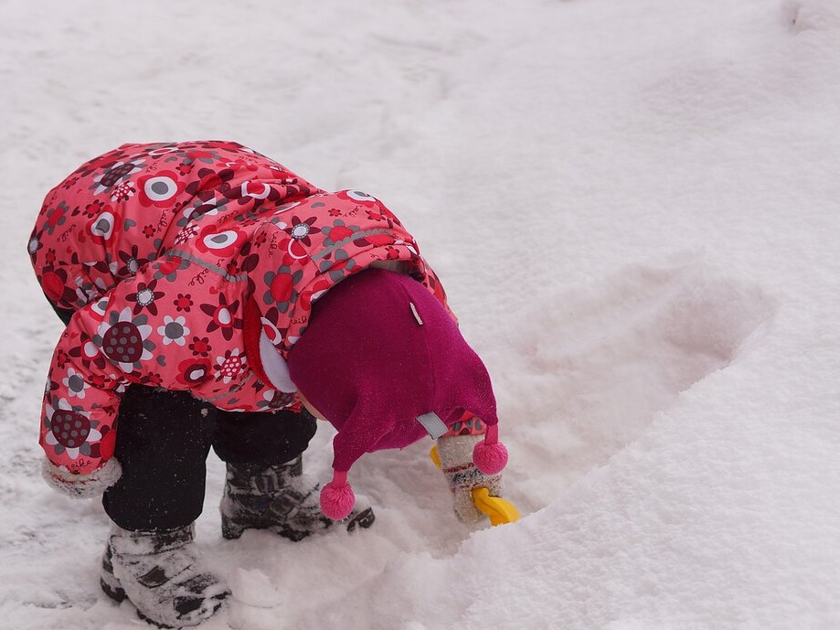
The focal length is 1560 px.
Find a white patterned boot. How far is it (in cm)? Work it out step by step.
Position in the image: (161, 577)
Opposite edges: (105, 548), (218, 608)
Size in pixels = √((218 − 105)² + (608 − 548)²) = 128 px
Physical size ≈ 15.0 cm
Depth = focal length × physical size ÷ size in pixels = 1560 × 15.0 ÷ 128 = 182.8 cm
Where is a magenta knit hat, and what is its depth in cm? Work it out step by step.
Position in the image: (388, 374)
Opposite edges: (331, 289), (487, 473)
Size in pixels = √((487 − 331)² + (473 − 289)²) = 241 px
Physical size ≈ 23.7 cm
Depth = focal length × physical size ÷ size in pixels = 1560 × 23.7 ÷ 241 = 153.4 cm
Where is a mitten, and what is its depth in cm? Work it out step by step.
Position in the image: (463, 475)
Opposite edges: (451, 436), (478, 520)
Size in pixels = √((478 − 451)² + (520 − 436)²) = 88 px
Physical size ≈ 10.0 cm
Depth = focal length × physical size ÷ size in pixels = 1560 × 10.0 ÷ 88 = 177.3 cm
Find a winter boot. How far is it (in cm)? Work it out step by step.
Position in the image: (277, 502)
Opposite edges: (224, 491), (374, 520)
Size in pixels = √((374 − 224)² + (520 − 491)²) = 153 px
Physical size ≈ 19.0 cm
Depth = focal length × physical size ÷ size in pixels = 1560 × 19.0 ÷ 153 = 193.7 cm
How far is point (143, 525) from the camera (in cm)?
179.5
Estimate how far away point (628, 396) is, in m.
1.97
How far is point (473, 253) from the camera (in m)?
2.27
